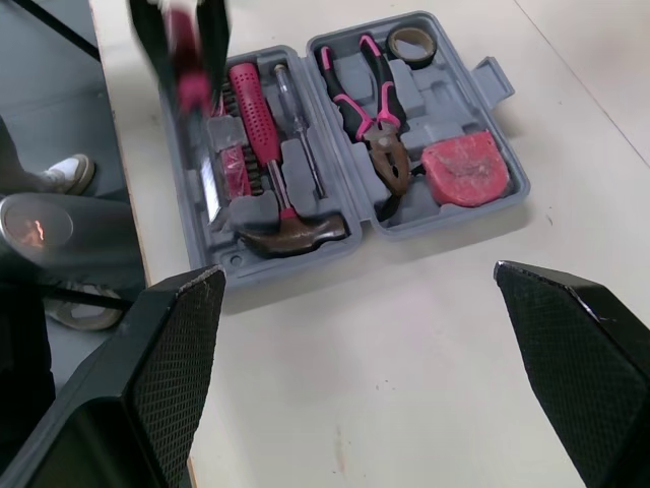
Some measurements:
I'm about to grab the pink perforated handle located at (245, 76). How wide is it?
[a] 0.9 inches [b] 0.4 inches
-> [a] 0.9 inches
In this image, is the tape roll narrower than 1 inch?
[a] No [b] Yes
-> [a] No
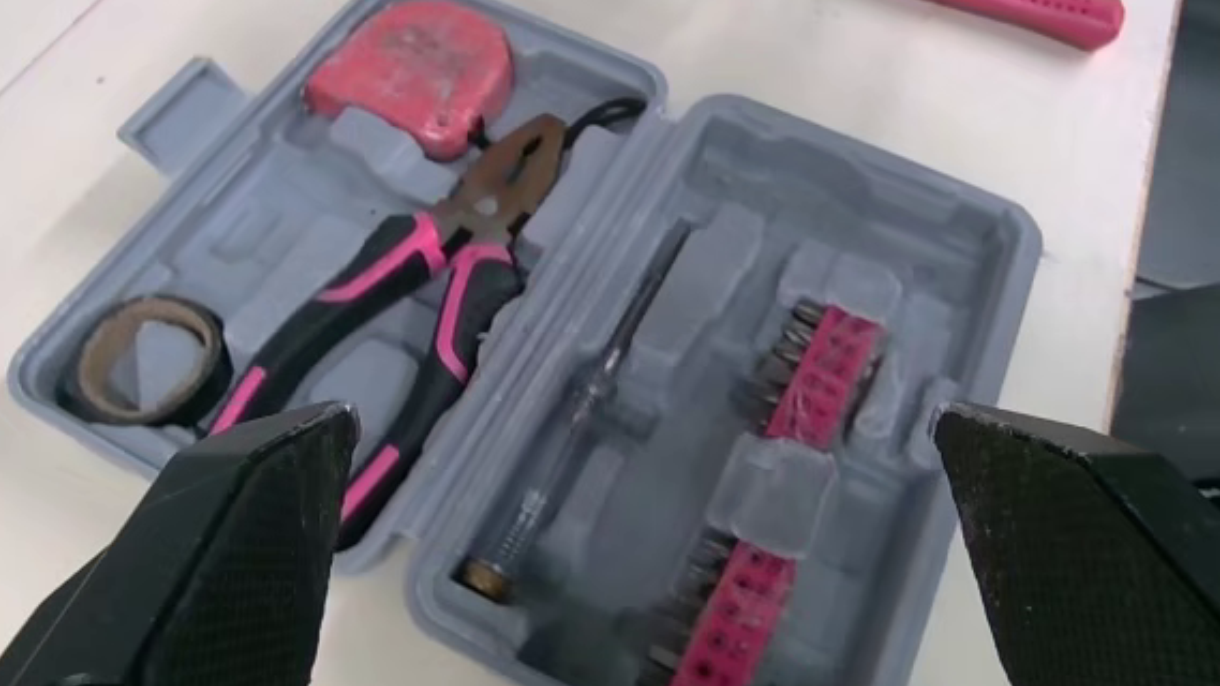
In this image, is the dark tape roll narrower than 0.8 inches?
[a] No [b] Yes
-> [a] No
